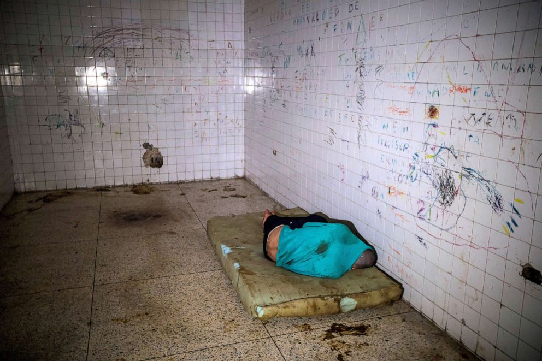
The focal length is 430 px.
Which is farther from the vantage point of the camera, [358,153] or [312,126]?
[312,126]

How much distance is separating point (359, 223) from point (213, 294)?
1316 millimetres

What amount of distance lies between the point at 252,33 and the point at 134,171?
100 inches

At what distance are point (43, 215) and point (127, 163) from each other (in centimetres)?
146

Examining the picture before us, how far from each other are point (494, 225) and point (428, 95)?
904 millimetres

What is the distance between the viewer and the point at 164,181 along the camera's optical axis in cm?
634

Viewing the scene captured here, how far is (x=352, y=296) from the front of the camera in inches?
113

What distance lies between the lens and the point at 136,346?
2.61 m

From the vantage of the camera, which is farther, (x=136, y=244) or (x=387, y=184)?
(x=136, y=244)

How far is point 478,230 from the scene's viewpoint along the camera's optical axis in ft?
8.02

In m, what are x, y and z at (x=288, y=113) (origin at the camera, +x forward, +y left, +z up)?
(4.85, -0.20, 0.76)

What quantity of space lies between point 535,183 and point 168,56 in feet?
16.5

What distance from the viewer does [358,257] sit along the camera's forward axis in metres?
3.17

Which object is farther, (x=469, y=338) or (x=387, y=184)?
(x=387, y=184)

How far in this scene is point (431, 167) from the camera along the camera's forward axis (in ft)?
9.05

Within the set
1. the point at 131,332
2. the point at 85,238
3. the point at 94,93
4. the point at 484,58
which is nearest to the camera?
the point at 484,58

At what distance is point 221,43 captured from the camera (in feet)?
20.2

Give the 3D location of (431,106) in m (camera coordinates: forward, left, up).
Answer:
(2.72, -1.01, 0.47)

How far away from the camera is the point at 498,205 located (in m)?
2.31

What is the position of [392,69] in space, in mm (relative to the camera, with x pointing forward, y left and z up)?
(3043, -860, 785)

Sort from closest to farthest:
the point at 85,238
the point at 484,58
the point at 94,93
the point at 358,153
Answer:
the point at 484,58 → the point at 358,153 → the point at 85,238 → the point at 94,93

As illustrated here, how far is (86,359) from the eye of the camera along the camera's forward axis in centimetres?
250

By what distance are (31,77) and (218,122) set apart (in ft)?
8.20
